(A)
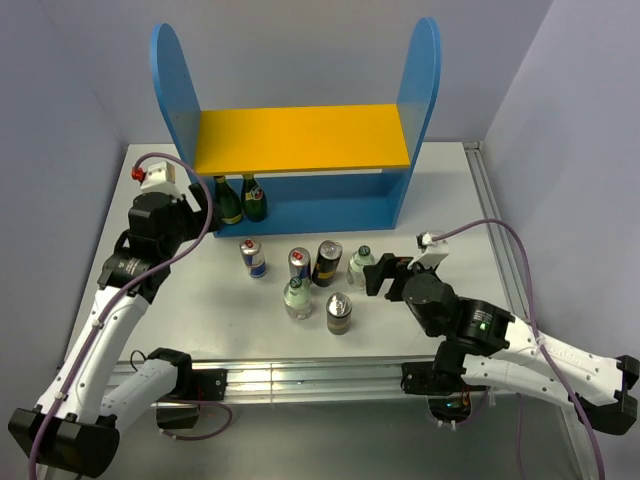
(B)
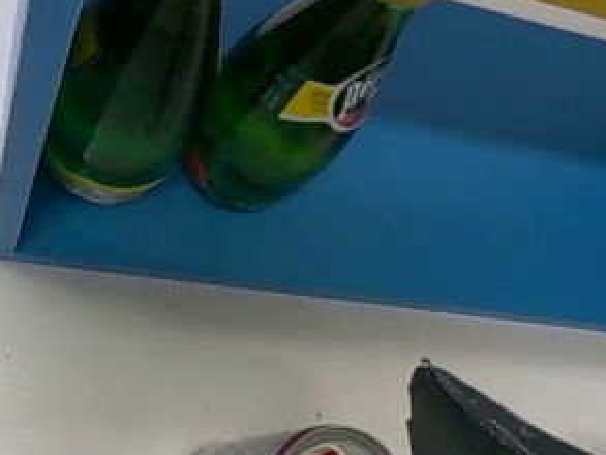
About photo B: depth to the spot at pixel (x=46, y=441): 35.9 centimetres
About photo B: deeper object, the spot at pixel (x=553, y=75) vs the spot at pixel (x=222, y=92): The spot at pixel (x=553, y=75)
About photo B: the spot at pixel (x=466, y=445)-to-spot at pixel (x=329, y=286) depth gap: 31.6 centimetres
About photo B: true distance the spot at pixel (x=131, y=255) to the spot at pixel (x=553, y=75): 30.5 centimetres
